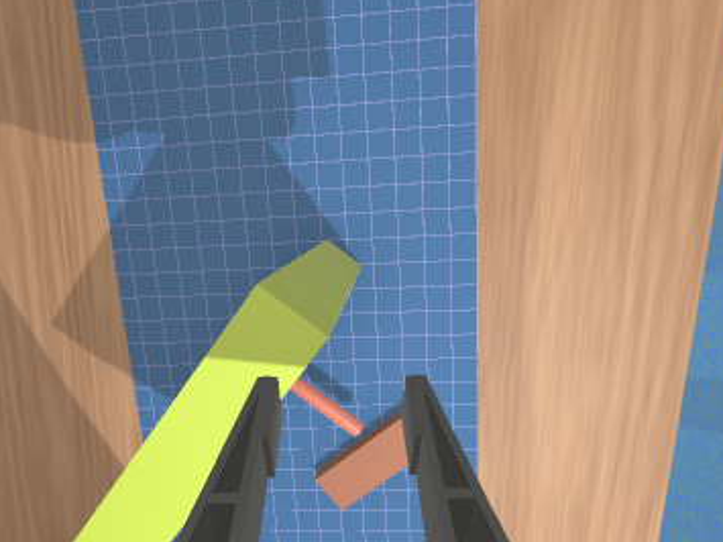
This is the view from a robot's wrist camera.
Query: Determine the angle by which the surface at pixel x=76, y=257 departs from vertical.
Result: 90°.
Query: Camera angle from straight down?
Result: 10°.
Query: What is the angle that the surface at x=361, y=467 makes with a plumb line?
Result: 90°.
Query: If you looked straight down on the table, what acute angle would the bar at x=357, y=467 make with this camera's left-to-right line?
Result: 40°.
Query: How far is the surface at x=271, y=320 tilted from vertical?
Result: 90°.
